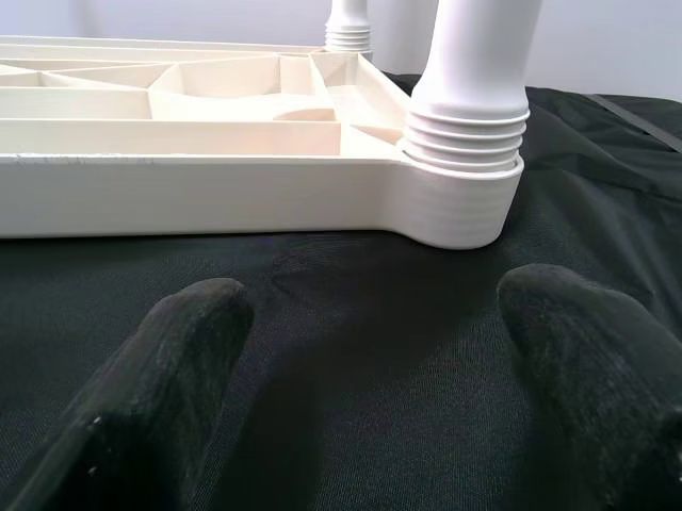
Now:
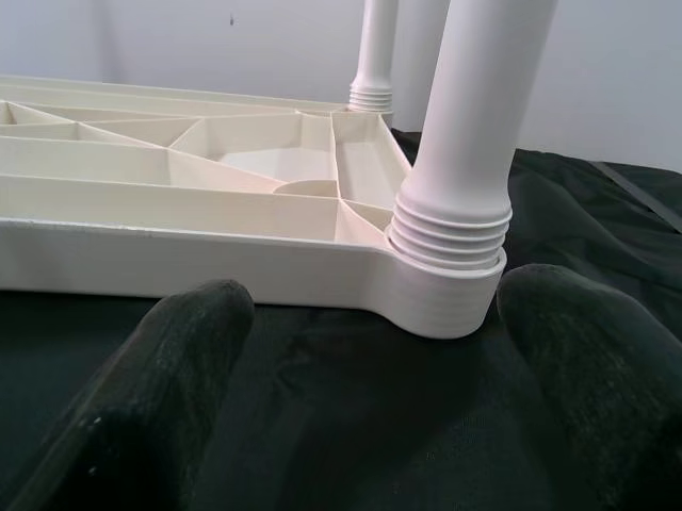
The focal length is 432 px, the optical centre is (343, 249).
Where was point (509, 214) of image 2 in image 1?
[527, 113]
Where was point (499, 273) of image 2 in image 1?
[518, 175]
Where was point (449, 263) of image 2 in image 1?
[469, 165]
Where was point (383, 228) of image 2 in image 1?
[394, 142]
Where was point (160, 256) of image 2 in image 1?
[164, 183]
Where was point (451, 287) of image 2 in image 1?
[472, 191]
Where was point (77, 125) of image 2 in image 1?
[40, 74]
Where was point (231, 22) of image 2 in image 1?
out of view
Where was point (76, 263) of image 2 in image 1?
[72, 199]
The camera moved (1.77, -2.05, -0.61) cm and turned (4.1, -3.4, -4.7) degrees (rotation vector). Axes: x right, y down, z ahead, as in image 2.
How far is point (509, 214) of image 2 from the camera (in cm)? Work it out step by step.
Match in image 1: (527, 113)
Lens distortion: small
Corrected for the turn = (527, 113) rotated by (-4.1, 3.4, 4.7) degrees = (564, 160)
Parallax in x = 564 - 509 = 55 px
Pixels from centre = 564 - 343 = 221 px
Depth = (focal length · move right - pixels from centre · move ahead) / parallax = (432 · 1.77 - 221 · (-0.61)) / 55 = (764.64 - (-134.81)) / 55 = 899.45 / 55 = 16.4 cm
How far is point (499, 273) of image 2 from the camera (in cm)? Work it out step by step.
Match in image 1: (518, 175)
Lens distortion: small
Corrected for the turn = (518, 175) rotated by (-4.1, 3.4, 4.7) degrees = (551, 221)
Parallax in x = 551 - 499 = 52 px
Pixels from centre = 551 - 343 = 208 px
Depth = (focal length · move right - pixels from centre · move ahead) / parallax = (432 · 1.77 - 208 · (-0.61)) / 52 = (764.64 - (-126.88)) / 52 = 891.52 / 52 = 17.1 cm
